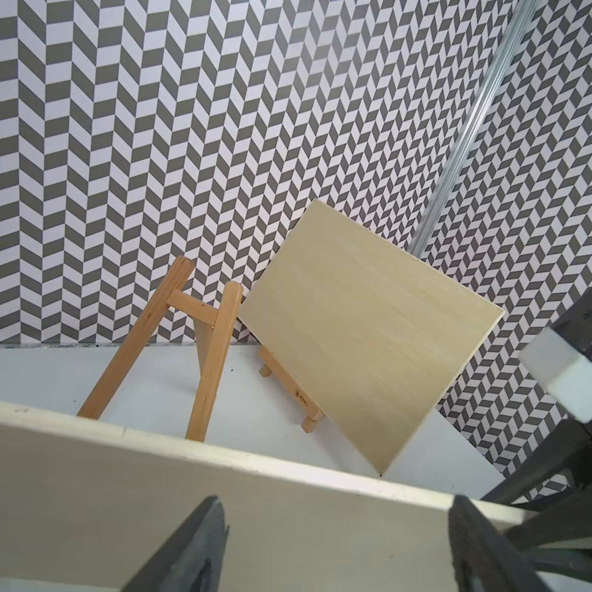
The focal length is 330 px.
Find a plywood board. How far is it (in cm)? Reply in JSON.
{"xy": [368, 325], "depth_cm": 48.8}
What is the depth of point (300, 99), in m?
0.57
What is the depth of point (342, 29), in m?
0.55
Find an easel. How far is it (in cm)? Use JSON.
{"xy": [214, 321], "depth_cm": 34.6}
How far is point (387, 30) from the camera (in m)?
0.60
